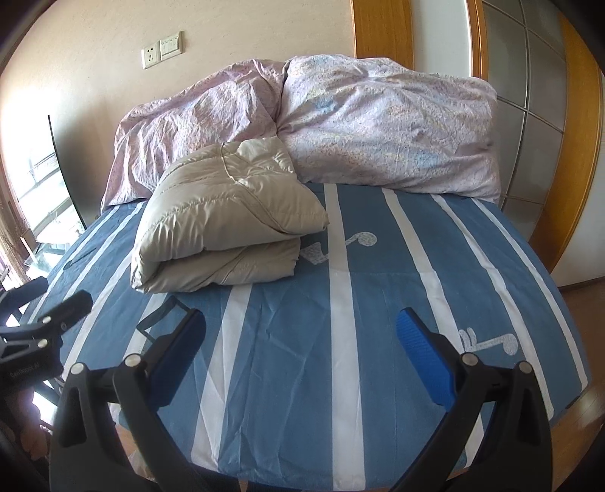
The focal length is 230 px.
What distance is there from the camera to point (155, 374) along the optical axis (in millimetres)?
60

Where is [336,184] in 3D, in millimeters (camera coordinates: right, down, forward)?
(80, -146, 525)

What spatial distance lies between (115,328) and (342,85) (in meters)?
0.64

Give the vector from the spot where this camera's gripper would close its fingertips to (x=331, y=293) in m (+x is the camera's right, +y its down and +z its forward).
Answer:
(0.038, 0.025, 0.166)

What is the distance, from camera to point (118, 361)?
8.15 inches

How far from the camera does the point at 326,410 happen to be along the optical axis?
0.18 meters

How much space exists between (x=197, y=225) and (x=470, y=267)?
40.6cm

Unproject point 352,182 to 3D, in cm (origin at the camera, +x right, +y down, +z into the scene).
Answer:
(11.7, -14.8, 51.5)

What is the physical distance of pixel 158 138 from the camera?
1.642 ft

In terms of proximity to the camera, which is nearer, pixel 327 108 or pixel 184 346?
pixel 184 346

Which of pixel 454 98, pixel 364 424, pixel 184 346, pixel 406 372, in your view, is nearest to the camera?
pixel 184 346

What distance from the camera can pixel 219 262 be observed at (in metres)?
0.29

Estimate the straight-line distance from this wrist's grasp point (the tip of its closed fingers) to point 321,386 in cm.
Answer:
12.8

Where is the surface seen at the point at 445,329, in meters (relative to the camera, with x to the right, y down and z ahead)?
(0.178, 0.102, 0.233)

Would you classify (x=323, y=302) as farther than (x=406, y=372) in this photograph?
Yes

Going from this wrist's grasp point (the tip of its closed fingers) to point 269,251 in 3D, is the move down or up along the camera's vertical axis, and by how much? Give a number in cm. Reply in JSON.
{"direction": "up", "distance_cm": 3.0}

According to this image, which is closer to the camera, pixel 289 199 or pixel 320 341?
pixel 320 341

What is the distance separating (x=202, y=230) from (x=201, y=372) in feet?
0.53

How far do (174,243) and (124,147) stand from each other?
0.58 m

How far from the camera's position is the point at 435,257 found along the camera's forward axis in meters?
0.33

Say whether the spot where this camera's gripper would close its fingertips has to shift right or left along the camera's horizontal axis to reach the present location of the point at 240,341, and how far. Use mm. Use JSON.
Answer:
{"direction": "left", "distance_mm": 72}

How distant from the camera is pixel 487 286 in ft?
0.89

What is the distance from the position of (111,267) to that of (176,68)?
2.085 feet

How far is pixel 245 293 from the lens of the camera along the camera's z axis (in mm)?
303

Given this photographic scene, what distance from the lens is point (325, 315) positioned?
0.887 ft

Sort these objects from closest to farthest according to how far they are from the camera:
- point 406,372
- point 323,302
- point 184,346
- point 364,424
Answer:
point 184,346 → point 364,424 → point 406,372 → point 323,302

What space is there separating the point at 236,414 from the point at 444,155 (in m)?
0.59
